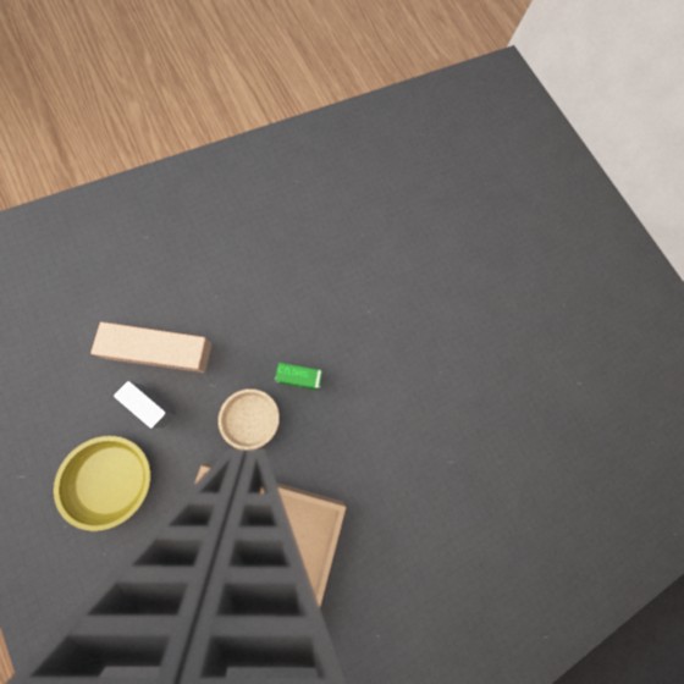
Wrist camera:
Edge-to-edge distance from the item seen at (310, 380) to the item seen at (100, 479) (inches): 6.6 inches
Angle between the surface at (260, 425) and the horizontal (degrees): 0 deg
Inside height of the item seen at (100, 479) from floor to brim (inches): 0.6 inches
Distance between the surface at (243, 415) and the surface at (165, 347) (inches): 4.9 inches
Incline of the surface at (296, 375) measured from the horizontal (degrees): 0 deg
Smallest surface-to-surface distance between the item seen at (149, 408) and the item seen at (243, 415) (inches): 2.1 inches
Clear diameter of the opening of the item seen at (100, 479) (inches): 3.5 inches
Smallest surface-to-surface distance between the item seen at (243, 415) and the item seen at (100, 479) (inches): 3.3 inches
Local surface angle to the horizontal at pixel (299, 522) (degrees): 0 deg
